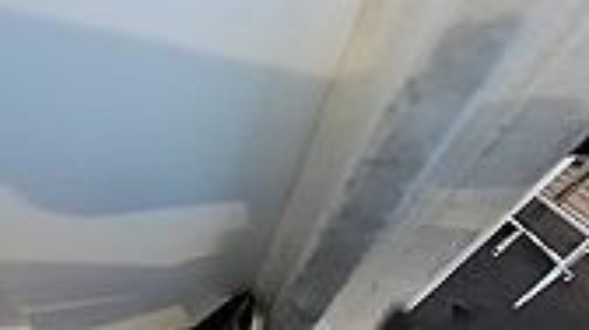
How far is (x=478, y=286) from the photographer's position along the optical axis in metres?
1.47

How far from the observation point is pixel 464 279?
4.844 feet

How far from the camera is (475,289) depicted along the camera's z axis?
144.5 centimetres
